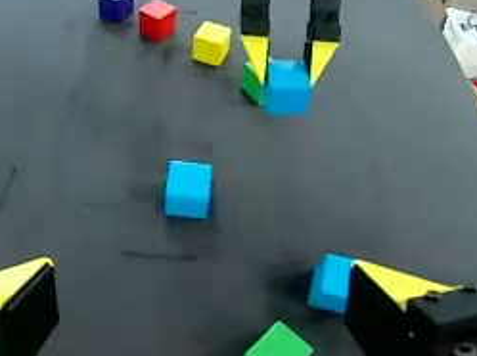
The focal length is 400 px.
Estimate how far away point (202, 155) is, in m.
0.337
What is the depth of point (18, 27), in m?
0.441
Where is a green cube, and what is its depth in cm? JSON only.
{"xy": [278, 355], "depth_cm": 20.5}
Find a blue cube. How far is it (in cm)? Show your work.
Position in the image: (188, 186)
Endpoints: (188, 161), (188, 217)
Size in the image = 217 - 161 = 56 px
Physical size ≈ 4.0 cm
Depth = focal length · physical size / size in the image = 400 · 4.0 / 56 = 28.6 cm
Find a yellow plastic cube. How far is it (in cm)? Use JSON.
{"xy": [213, 39], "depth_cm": 39.4}
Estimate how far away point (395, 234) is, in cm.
29.5
